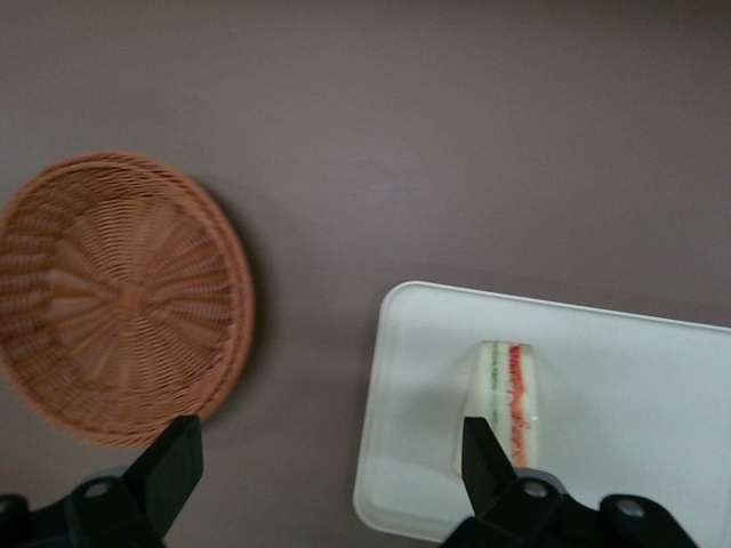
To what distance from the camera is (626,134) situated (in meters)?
0.415

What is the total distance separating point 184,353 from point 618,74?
1.673ft

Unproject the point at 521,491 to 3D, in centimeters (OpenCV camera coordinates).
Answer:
(3.5, 4.9, 10.2)

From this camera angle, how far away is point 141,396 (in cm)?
47.9

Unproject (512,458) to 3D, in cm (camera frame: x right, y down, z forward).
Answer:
(12.4, 15.5, 38.2)

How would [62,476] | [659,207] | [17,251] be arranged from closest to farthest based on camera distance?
[659,207], [17,251], [62,476]

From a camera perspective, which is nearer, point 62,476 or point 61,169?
point 61,169

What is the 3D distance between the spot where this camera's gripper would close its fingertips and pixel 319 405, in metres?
0.319

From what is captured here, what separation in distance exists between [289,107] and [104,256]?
0.253 m

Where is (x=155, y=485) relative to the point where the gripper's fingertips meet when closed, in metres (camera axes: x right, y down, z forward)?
(-0.044, 0.002, -0.048)

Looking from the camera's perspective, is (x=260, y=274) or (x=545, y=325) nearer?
(x=545, y=325)

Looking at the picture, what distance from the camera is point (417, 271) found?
1.470ft

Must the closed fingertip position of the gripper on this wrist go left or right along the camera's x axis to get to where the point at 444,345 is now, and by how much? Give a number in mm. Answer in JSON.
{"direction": "right", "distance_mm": 89}

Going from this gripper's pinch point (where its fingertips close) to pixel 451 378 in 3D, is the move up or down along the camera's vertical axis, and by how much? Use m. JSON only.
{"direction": "down", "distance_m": 0.048}

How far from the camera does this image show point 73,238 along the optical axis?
475 mm

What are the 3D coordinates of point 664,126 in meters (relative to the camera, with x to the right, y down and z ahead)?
(0.276, -0.144, 0.411)

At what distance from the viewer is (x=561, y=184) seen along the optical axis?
0.426 m

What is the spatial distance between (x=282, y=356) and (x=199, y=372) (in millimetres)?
89

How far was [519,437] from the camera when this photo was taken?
15.20 inches

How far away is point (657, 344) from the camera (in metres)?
0.424

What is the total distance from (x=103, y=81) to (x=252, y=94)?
16.9cm

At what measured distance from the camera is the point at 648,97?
411mm

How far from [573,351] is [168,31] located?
1.737 feet

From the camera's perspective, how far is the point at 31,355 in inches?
18.43

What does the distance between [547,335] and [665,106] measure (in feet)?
0.785

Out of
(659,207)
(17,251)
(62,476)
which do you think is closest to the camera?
(659,207)

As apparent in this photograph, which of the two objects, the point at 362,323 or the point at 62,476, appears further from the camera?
the point at 62,476
